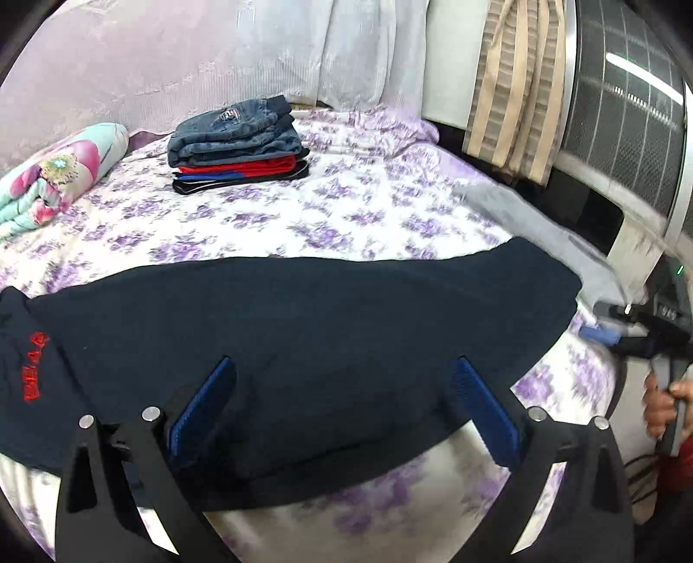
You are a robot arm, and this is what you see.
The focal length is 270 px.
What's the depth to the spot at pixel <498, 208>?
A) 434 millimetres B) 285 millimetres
A)
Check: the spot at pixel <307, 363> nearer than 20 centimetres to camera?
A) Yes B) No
A)
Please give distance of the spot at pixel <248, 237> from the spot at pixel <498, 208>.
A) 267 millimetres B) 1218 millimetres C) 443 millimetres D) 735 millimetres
C)
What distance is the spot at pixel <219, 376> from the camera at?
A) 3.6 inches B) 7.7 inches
A)
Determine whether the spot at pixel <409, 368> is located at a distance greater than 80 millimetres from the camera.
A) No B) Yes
B)
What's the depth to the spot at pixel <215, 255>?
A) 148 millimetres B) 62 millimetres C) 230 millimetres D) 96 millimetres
C)
